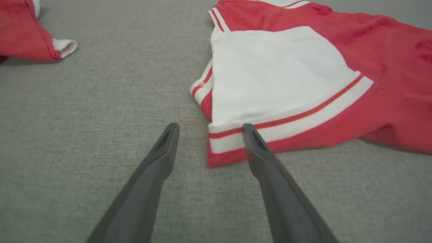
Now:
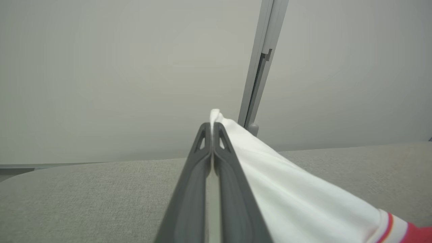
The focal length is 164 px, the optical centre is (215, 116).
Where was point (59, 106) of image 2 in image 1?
out of view
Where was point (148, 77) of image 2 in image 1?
out of view
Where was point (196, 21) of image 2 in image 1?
out of view
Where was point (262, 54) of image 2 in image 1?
out of view
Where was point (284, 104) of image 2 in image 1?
out of view
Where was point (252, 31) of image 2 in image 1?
out of view
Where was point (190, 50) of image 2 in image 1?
out of view
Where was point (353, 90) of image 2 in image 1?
out of view
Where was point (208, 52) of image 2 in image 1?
out of view
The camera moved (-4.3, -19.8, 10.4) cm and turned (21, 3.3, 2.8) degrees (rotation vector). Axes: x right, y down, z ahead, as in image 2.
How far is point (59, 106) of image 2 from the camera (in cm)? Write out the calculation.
Same point in image 1: out of view, so can't triangulate
Depth by eye ≈ 49.1 cm
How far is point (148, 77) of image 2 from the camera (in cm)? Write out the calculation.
Same point in image 1: out of view, so can't triangulate
Depth by eye ≈ 46.9 cm
